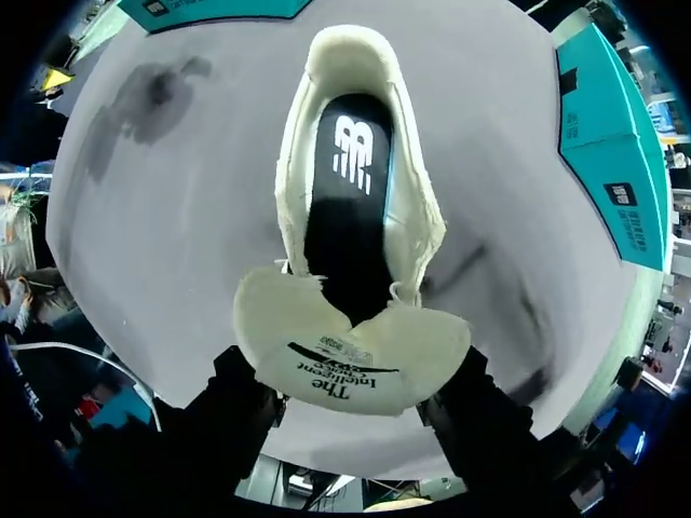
how far away is the black insole seen at (347, 185) from the camera in this shot
Options: 16.1 centimeters | 10.5 centimeters

16.1 centimeters

So how far away from us is point (418, 86) in this picture?
Options: 8.9 centimeters | 18.7 centimeters

18.7 centimeters

Need the camera-distance difference: point (164, 256) minus point (358, 166).
Options: 4.5 centimeters | 9.3 centimeters | 6.5 centimeters

4.5 centimeters

How far away from the viewer does point (431, 95) sit?
Options: 18.8 centimeters | 36.4 centimeters

18.8 centimeters

What distance is there between point (160, 205) and the black insole seen at (347, 185)?
Options: 97.2 centimeters | 22.3 centimeters | 59.5 centimeters | 36.4 centimeters

22.3 centimeters

does point (160, 205) sit further than 40 centimeters away from the lens
Options: Yes | No

No

